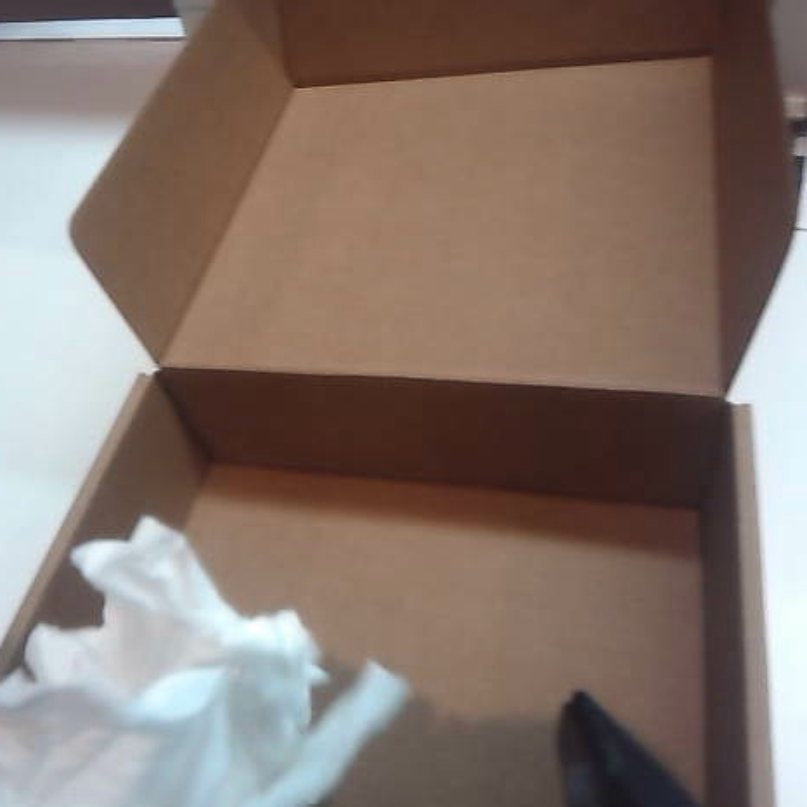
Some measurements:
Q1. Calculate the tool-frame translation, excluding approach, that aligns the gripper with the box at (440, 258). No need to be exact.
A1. 4 centimetres to the right; 2 centimetres down

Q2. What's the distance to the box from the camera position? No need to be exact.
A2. 29 centimetres

